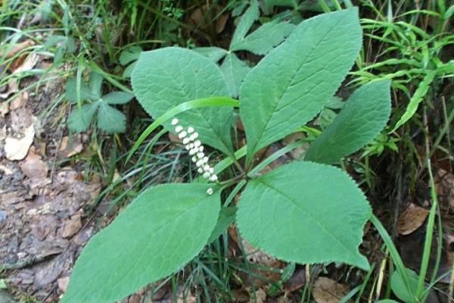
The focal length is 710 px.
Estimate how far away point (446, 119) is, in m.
0.58
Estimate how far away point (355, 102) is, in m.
0.50
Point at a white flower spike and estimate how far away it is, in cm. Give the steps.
Pixel: (196, 151)
Edges: (176, 118), (213, 192)
Size in the image = √((213 - 176)² + (192 - 118)²) = 83 px
True size ≈ 5.6 cm
Depth = focal length · true size / size in the image = 710 · 5.6 / 83 = 47.9 cm
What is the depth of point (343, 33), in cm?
47.5
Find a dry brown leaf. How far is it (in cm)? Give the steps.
Pixel: (412, 219)
Edges: (399, 232), (424, 208)
Size in the image = √((424 - 399)² + (232 - 208)²) = 35 px
True size ≈ 3.0 cm
Depth = focal length · true size / size in the image = 710 · 3.0 / 35 = 60.9 cm
